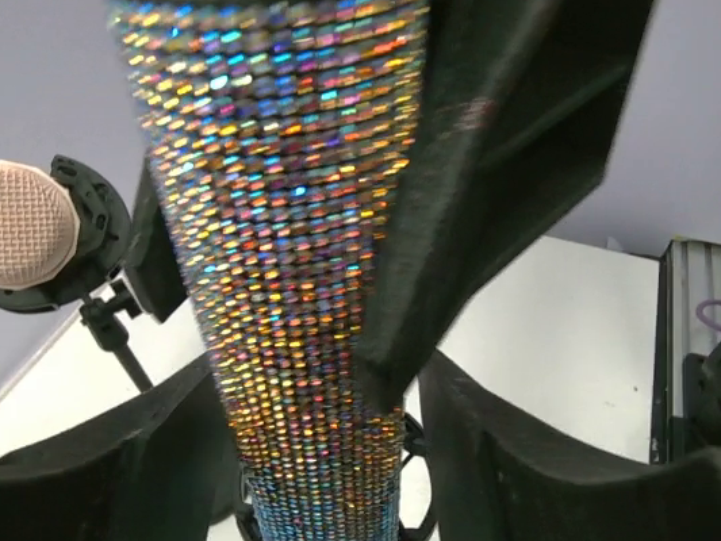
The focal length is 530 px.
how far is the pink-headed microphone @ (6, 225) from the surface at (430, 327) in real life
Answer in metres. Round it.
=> 0.18 m.
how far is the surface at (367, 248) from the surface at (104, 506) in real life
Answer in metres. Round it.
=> 0.05 m.
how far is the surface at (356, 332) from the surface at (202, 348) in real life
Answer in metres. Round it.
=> 0.62 m.
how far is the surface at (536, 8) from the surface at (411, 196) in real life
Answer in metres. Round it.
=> 0.03 m.
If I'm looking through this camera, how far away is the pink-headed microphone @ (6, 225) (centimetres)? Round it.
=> 19 cm.
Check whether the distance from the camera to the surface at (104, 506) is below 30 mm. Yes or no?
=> No.
